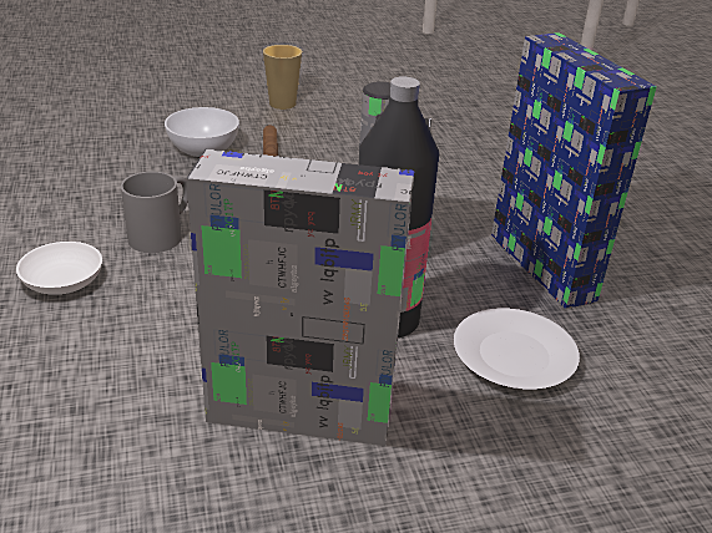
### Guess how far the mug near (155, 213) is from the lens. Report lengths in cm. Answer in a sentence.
The range from the camera to the mug near (155, 213) is 108.4 cm.

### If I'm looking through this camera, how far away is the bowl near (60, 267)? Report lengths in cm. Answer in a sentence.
The camera depth at the bowl near (60, 267) is 107.2 cm.

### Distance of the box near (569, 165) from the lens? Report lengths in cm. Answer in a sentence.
The distance between the camera and the box near (569, 165) comes out to 99.2 cm.

